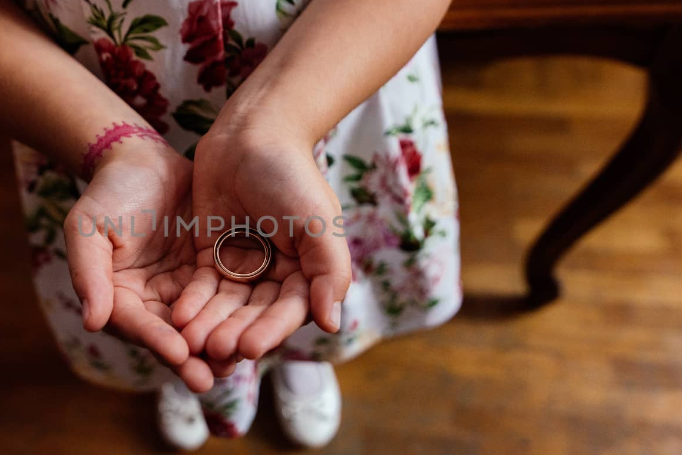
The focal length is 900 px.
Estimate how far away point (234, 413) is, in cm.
44.6
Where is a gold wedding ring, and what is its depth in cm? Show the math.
Pixel: (247, 234)
Edges: (212, 253), (272, 256)
Span in pixels = √((272 - 212)² + (256 - 253)²) = 60 px
True span ≈ 2.1 cm
Depth = focal length · true span / span in pixels = 900 · 2.1 / 60 = 31.5 cm
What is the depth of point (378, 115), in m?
0.374
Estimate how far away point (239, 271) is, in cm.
31.6
